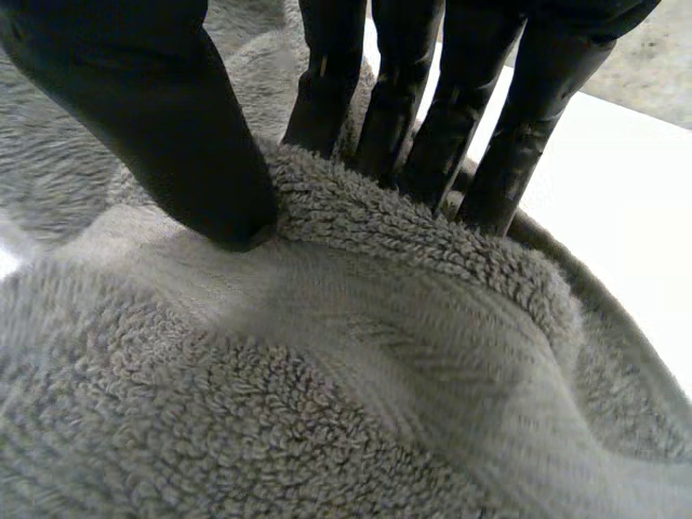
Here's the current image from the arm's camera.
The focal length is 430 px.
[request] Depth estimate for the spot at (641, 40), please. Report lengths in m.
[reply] 0.537 m
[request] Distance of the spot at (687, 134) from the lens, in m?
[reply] 0.492 m
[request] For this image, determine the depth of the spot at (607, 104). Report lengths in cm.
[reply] 53.6 cm
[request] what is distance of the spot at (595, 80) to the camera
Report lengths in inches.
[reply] 22.8 in
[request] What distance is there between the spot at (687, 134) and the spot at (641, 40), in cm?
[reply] 14.1 cm
